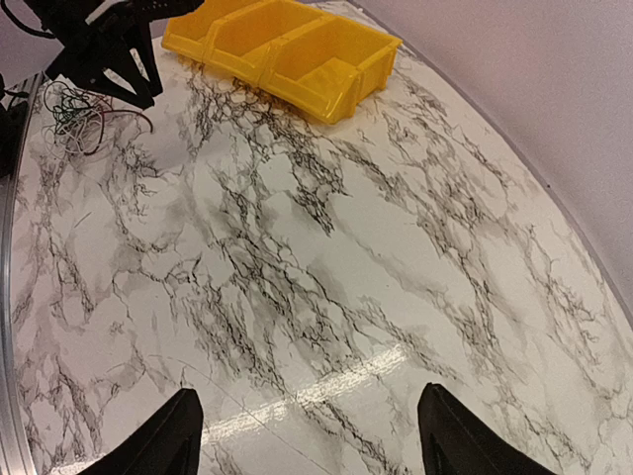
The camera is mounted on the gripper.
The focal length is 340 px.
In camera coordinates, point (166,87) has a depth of 47.5 cm.
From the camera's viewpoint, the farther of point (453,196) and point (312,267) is point (453,196).
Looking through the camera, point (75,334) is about 28.2 cm away.
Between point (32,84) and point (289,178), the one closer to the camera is point (289,178).
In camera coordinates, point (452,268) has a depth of 33.8 cm.
